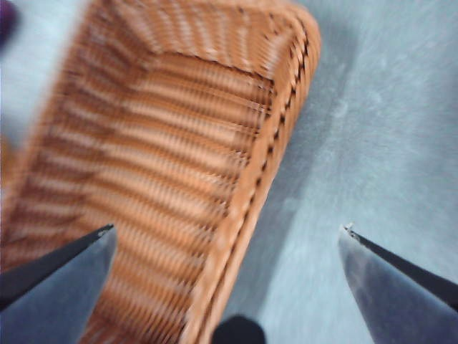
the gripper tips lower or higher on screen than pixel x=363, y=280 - higher
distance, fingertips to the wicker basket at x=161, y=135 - 6.8 in
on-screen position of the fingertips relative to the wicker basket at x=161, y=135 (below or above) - below
